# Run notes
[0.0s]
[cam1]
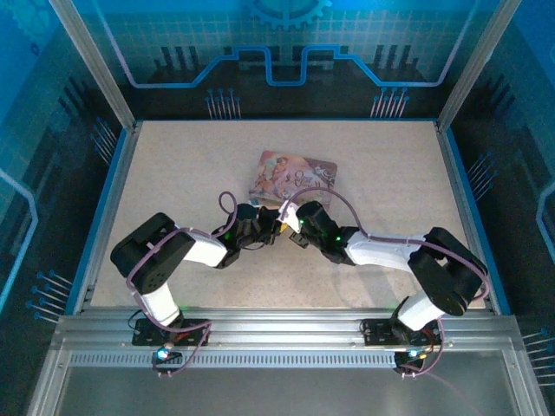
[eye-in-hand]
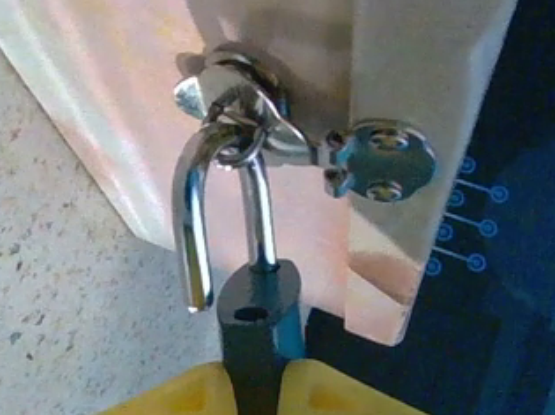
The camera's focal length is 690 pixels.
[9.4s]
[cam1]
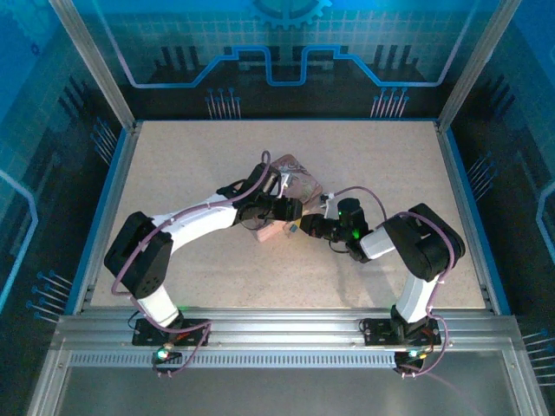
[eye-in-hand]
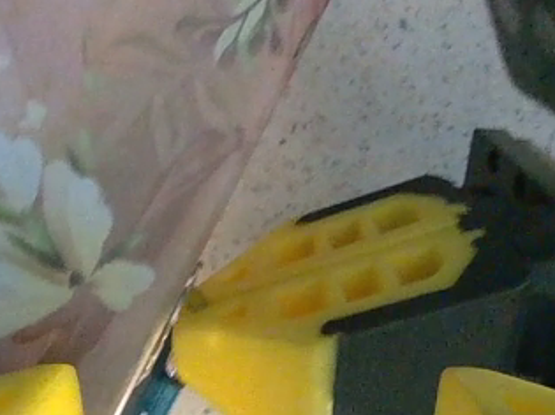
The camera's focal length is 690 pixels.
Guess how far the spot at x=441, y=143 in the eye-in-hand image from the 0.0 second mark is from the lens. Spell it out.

eight centimetres

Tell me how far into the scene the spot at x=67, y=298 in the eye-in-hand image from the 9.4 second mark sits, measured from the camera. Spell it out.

ten centimetres

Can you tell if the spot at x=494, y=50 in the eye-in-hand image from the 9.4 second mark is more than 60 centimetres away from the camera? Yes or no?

no

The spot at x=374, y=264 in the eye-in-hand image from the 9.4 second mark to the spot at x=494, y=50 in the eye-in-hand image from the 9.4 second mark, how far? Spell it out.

sixteen centimetres

